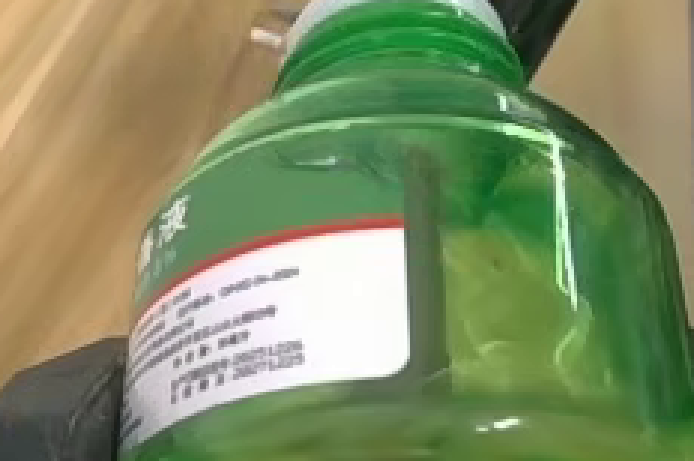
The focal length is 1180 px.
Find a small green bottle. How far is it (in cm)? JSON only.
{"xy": [411, 408], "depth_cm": 7.1}
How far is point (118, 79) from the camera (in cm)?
43.2
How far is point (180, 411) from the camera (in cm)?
7.7
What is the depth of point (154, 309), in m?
0.086
